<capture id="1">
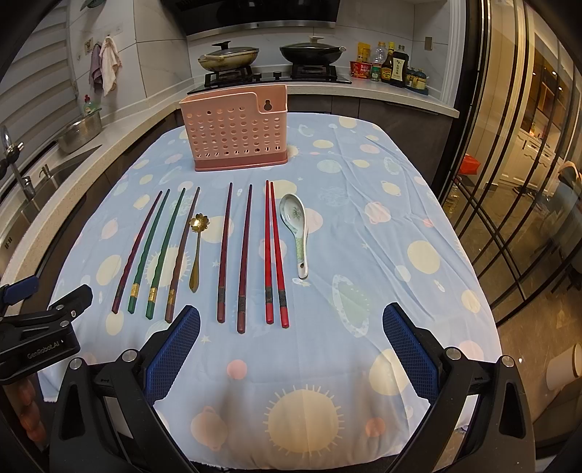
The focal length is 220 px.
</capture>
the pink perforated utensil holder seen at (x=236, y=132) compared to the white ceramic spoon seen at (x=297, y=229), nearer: The white ceramic spoon.
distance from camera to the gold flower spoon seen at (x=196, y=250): 27.3cm.
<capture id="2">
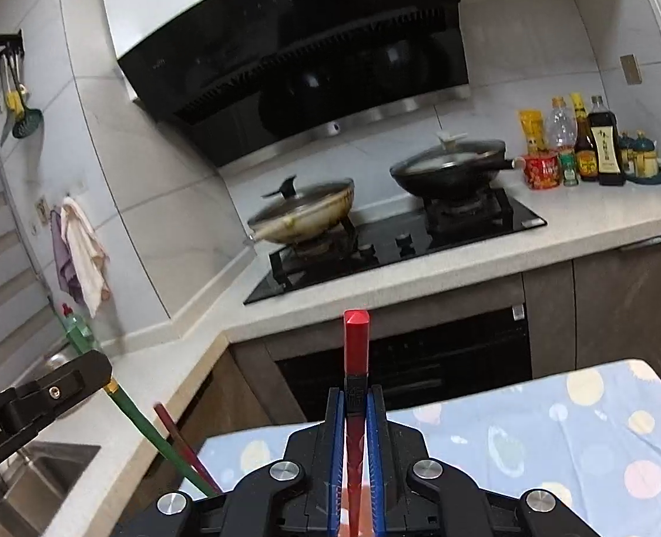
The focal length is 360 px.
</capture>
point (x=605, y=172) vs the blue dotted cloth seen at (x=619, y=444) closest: The blue dotted cloth seen at (x=619, y=444).
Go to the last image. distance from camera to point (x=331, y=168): 123.1cm.
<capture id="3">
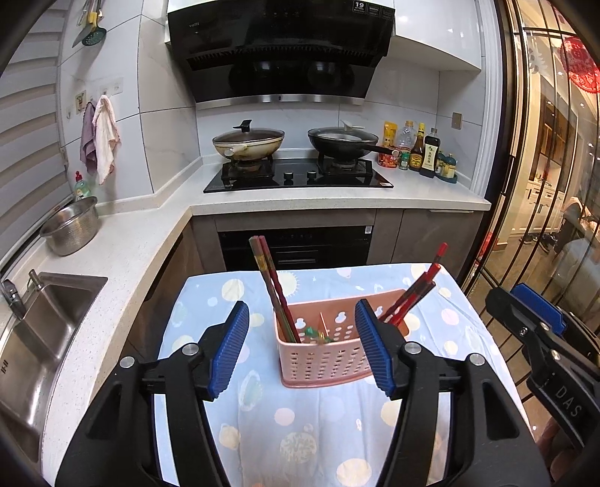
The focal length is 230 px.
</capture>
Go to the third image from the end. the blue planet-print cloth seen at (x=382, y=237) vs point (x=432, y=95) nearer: The blue planet-print cloth seen at (x=382, y=237).
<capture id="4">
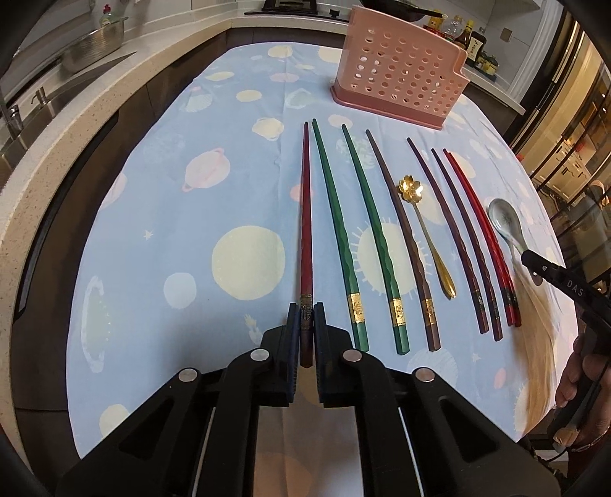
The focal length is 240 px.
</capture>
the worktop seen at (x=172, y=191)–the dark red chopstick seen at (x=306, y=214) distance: 11.6cm.
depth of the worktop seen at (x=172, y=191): 17.3cm.
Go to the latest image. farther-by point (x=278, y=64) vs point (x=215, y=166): 13.4cm.
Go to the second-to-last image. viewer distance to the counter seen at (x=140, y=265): 45.9cm.
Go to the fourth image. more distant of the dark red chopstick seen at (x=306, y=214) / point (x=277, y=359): The dark red chopstick seen at (x=306, y=214).
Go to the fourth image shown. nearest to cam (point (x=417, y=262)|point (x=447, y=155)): Point (x=417, y=262).
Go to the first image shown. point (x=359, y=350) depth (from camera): 19.2cm.
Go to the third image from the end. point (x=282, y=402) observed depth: 90.0cm.
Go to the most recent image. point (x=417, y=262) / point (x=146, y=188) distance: 24.1cm.
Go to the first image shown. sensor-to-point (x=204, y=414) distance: 14.9cm.
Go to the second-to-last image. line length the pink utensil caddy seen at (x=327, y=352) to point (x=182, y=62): 115.5cm.
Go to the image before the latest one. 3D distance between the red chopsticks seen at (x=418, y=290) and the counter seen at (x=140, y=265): 56.3cm.
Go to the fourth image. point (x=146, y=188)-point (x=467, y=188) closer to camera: Point (x=146, y=188).
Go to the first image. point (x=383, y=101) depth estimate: 76.5cm.
